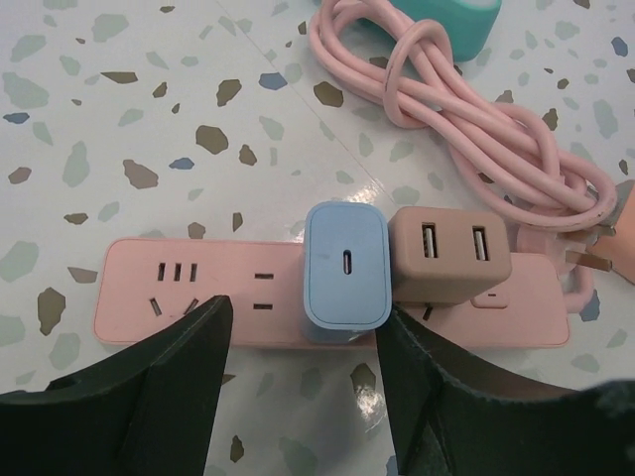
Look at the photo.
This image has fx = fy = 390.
depth to the surface at column 596, row 38 (meters): 0.262
the surface at column 291, row 303 distance to camera (meters): 0.158
the surface at column 139, row 51 observed depth (meters): 0.212
